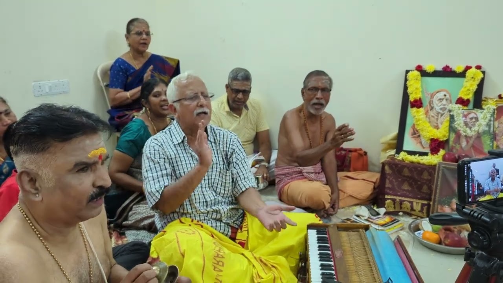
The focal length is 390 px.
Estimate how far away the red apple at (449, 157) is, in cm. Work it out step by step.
Edges: (442, 157), (457, 157)
Real size across the line of sight: about 11.4 cm
Apparent size = 457 - 442 = 15 px
Distance = focal length * real size / apparent size = 390 * 11.4 / 15 = 296.4 cm
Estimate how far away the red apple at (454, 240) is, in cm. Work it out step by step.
Edges: (442, 239), (467, 243)
Real size across the line of sight: about 16.4 cm
Apparent size = sqrt((467 - 442)^2 + (243 - 239)^2) = 25 px
Distance = focal length * real size / apparent size = 390 * 16.4 / 25 = 255.8 cm
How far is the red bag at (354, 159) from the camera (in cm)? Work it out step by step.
Edges: (336, 159), (368, 159)
Real size across the line of sight: about 29.6 cm
Apparent size = 368 - 336 = 32 px
Distance = focal length * real size / apparent size = 390 * 29.6 / 32 = 360.8 cm
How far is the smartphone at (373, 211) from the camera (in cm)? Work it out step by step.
Edges: (365, 205), (377, 215)
Real size across the line of sight: about 12.9 cm
Apparent size = sqrt((377 - 365)^2 + (215 - 205)^2) = 16 px
Distance = focal length * real size / apparent size = 390 * 12.9 / 16 = 314.4 cm
